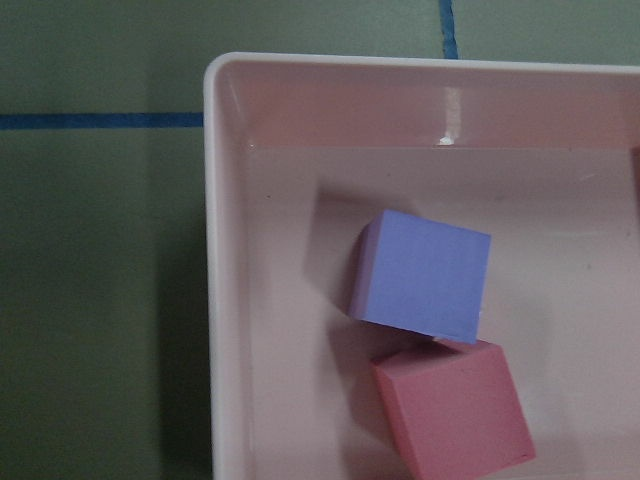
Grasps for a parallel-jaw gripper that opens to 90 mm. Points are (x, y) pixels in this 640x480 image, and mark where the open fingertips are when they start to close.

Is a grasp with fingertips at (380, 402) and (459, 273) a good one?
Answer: No

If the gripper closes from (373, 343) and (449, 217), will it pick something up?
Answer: Yes

